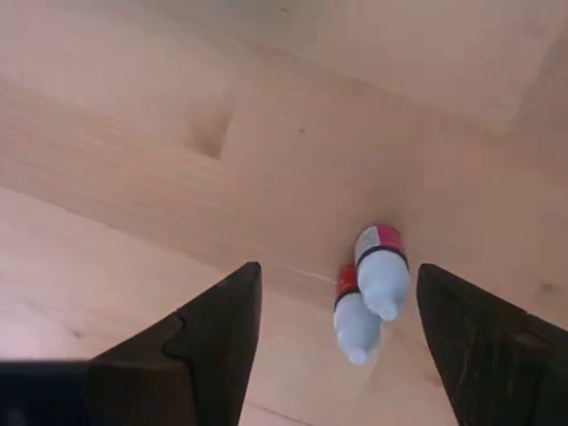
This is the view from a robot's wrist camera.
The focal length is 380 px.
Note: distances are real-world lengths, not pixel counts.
Checking: how far is the spot at pixel 277,350 from the spot at pixel 23,217? No need to be exact. 13 centimeters
Checking: how far is the spot at pixel 527,154 from the spot at pixel 307,214? No need to be exact. 9 centimeters
Checking: how far is the spot at pixel 456,57 from the spot at pixel 264,302? No need to be exact. 12 centimeters
Find the distance between the spot at pixel 277,350 and the camera. No need to be exact. 18 centimeters
Can you tell how far the spot at pixel 23,217 is from the camera? No need to be exact. 18 centimeters
Is the spot at pixel 37,141 less than 40 centimeters out from the lens? Answer yes or no. yes
How far into the scene is the spot at pixel 307,214, counting from the camera? No need to be exact. 16 centimeters
Estimate the camera's range to the spot at pixel 264,302. No need to be exact. 17 centimeters
